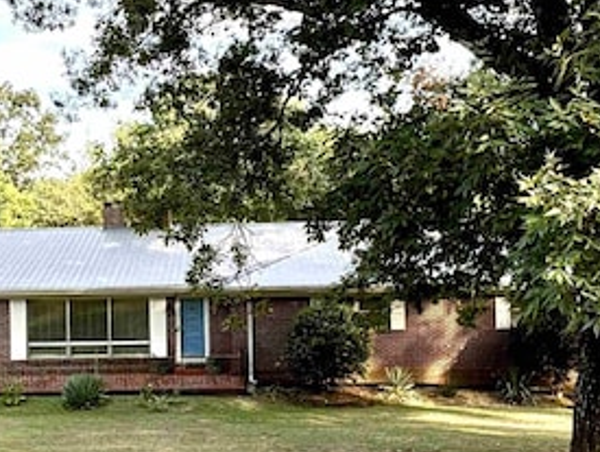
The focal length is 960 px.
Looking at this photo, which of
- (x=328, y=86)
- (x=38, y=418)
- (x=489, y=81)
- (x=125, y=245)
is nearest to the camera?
(x=489, y=81)

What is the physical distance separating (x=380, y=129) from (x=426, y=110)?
69 cm

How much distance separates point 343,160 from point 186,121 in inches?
117

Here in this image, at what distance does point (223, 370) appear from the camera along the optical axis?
809 inches

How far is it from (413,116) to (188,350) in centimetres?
1242

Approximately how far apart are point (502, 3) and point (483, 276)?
3079 mm

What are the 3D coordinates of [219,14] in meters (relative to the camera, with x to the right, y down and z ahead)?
(-0.97, -2.53, 11.41)

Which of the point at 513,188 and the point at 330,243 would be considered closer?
the point at 513,188

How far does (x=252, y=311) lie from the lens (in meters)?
18.2

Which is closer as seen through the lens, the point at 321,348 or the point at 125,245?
the point at 321,348

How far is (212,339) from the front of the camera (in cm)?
2066

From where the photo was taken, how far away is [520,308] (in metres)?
7.31

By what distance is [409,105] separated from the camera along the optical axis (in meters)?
10.5

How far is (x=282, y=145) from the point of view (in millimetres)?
12289

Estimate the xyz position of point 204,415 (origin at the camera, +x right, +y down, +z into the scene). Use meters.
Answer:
(-1.67, 3.26, 16.54)

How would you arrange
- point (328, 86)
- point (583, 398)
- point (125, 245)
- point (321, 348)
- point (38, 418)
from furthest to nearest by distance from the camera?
1. point (125, 245)
2. point (321, 348)
3. point (38, 418)
4. point (328, 86)
5. point (583, 398)

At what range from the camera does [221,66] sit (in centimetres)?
1174

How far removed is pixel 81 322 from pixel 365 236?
481 inches

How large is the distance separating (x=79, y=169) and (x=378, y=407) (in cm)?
3527

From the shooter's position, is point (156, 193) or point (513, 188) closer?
point (513, 188)

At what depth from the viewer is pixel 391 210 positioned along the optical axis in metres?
8.85

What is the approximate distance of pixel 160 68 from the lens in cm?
1209

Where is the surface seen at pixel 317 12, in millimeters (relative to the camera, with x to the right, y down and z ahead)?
(175, -2279, 10283)
